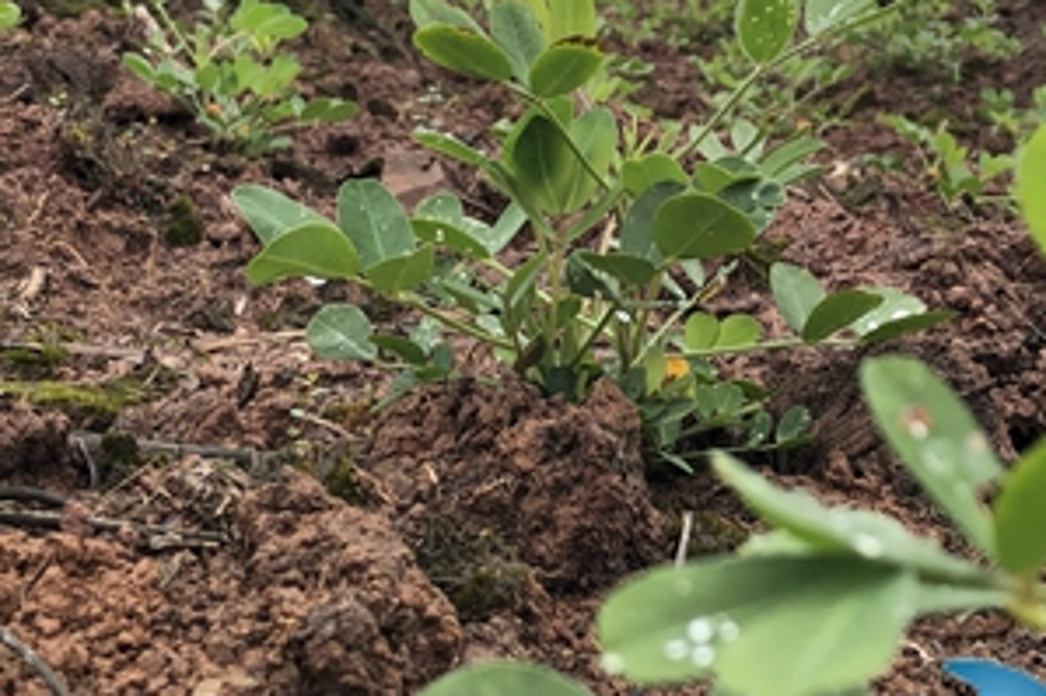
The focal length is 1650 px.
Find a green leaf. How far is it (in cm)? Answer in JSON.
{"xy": [760, 624], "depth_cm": 23.1}
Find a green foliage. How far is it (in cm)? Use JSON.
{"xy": [589, 222], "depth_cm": 50.1}
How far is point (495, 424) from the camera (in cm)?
50.4
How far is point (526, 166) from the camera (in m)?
0.484
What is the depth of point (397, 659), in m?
0.400
